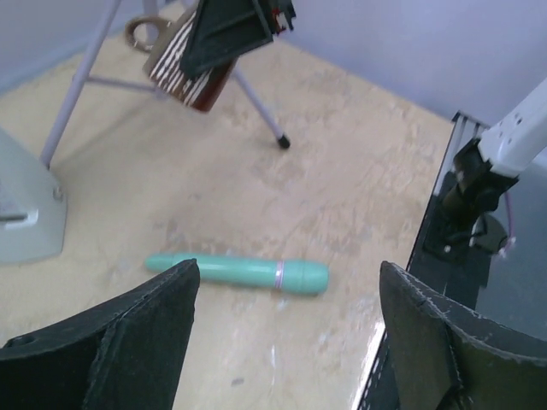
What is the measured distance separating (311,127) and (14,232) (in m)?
0.481

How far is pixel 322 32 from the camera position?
815 mm

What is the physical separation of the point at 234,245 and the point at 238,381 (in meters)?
0.179

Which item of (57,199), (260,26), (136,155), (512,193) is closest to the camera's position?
(260,26)

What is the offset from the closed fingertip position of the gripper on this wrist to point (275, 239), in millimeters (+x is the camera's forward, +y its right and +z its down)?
(397, -2, 26)

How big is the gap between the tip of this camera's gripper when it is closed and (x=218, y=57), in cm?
20.7

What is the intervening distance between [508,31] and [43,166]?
0.778 m

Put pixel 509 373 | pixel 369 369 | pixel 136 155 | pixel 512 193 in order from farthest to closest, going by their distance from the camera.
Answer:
pixel 512 193, pixel 136 155, pixel 369 369, pixel 509 373

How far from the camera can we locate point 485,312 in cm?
51.2

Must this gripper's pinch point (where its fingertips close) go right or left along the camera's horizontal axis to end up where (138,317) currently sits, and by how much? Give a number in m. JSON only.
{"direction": "left", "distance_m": 0.040}

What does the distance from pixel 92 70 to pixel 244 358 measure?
0.580 metres

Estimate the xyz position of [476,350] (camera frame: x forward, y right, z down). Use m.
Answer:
(0.061, 0.036, 0.026)

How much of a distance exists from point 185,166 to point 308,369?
1.166 ft

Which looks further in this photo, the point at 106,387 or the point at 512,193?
the point at 512,193

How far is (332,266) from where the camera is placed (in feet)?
1.742

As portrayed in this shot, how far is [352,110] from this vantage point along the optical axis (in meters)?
0.746

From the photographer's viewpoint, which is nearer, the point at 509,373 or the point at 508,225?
the point at 509,373

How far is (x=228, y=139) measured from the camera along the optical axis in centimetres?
64.8

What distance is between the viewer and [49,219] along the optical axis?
47.1 cm

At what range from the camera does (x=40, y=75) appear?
67.7 cm

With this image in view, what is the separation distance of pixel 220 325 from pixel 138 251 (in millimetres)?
150

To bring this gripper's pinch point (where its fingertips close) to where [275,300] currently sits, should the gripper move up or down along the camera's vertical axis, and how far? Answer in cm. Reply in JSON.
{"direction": "down", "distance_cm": 10.2}

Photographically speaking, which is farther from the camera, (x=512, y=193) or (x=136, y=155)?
(x=512, y=193)

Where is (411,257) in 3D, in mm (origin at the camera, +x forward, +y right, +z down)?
(559, 218, 83)

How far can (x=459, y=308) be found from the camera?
0.090 m

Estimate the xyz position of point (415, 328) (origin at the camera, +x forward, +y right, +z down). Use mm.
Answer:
(94, 38, 33)

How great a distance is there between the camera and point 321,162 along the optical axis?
64.9cm
